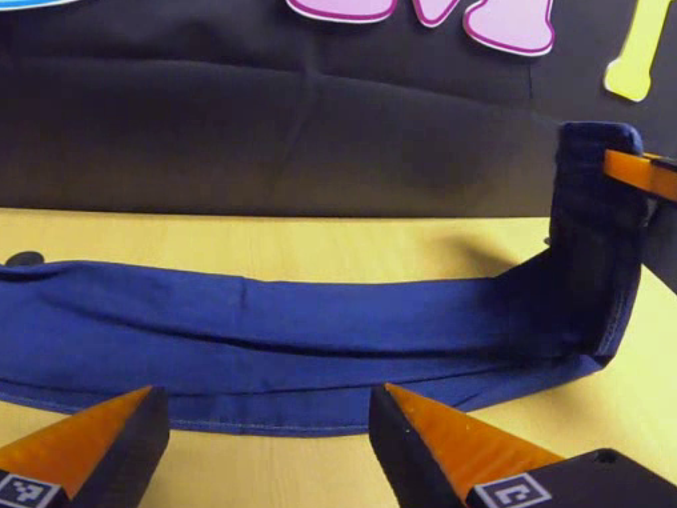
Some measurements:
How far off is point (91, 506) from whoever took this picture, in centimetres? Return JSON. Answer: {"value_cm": 7.3}
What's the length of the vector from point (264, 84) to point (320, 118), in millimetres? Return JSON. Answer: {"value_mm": 85}
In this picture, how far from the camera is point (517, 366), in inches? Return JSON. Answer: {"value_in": 18.3}
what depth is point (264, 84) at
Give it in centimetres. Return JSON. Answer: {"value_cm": 43.3}
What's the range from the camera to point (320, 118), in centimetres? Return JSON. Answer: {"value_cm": 48.6}
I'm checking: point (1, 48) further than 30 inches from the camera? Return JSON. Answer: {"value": false}
